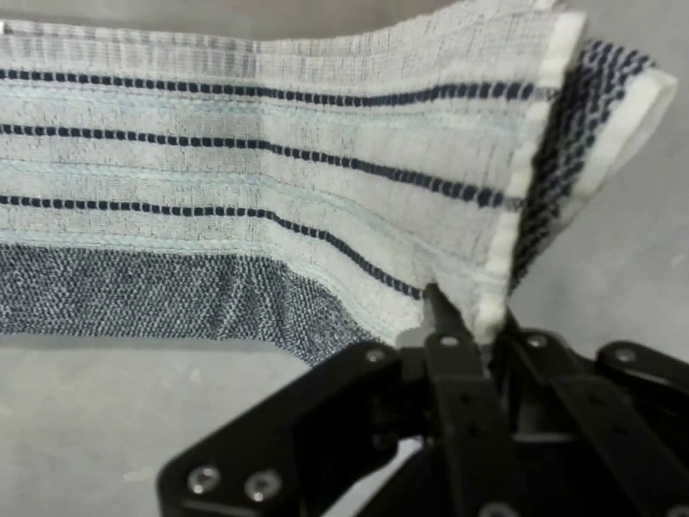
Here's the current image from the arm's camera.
Depth to the towel located at column 127, row 165, please. I need it in centimetres. Tell me briefly. It's about 29.7 centimeters away.
Does the camera see point column 16, row 411 at a greater distance than point column 638, row 480? Answer yes or no. yes
between point column 666, row 480 and point column 36, row 456 which is further from camera
Tell me briefly. Point column 36, row 456, by depth.
Where along the depth axis is point column 541, row 414, counting from the camera? I need it in centimetres. Tell me briefly. I'd estimate 11.0 centimeters.
please estimate depth for point column 307, row 326
I need it in centimetres. Tell me briefly. The depth is 30.9 centimeters.
Between point column 16, row 411 and the towel located at column 127, row 165, how far is it? I need it in centimetres. Tell me briefly. About 19.2 centimeters.
Estimate how far point column 36, row 456 lies from point column 666, row 480 in the physical scene. I need it in centimetres. Tell me briefly. Estimated: 40.6 centimeters.
